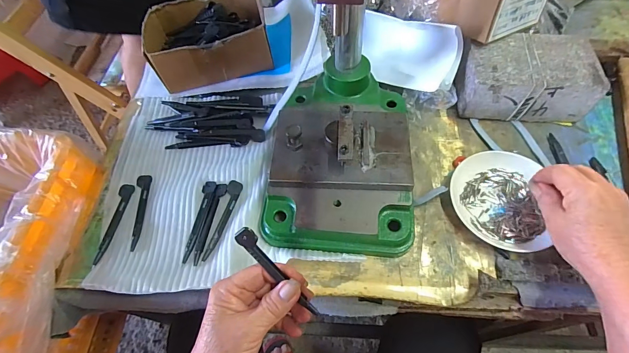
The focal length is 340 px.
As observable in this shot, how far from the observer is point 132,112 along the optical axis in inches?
18.80

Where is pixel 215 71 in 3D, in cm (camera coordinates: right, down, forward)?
(-13.5, -14.4, 45.9)

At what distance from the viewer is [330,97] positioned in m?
0.42

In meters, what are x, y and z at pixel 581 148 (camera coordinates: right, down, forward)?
(0.327, -0.034, 0.411)

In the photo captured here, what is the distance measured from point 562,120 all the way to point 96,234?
57.6 centimetres

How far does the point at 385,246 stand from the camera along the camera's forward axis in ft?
1.13

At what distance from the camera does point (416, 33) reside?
17.42 inches

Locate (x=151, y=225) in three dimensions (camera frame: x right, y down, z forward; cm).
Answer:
(-18.3, 5.5, 37.8)

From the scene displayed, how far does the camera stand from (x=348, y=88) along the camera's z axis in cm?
42.2

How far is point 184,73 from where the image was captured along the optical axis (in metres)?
0.45

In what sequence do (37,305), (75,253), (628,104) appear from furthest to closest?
(628,104) > (75,253) > (37,305)

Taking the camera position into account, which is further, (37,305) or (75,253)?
(75,253)

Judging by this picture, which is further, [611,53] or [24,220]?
[611,53]

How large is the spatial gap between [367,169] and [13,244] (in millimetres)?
364

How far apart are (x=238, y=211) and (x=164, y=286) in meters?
0.10

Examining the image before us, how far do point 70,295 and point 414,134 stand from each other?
429 millimetres

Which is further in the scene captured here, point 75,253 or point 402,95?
point 402,95

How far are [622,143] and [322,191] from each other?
0.37 meters

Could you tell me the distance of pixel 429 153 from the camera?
1.378ft

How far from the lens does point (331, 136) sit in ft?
1.15

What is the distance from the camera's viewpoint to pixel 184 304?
1.151 ft

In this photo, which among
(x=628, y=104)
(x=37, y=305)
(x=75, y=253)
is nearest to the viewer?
(x=37, y=305)

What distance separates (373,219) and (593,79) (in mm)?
307
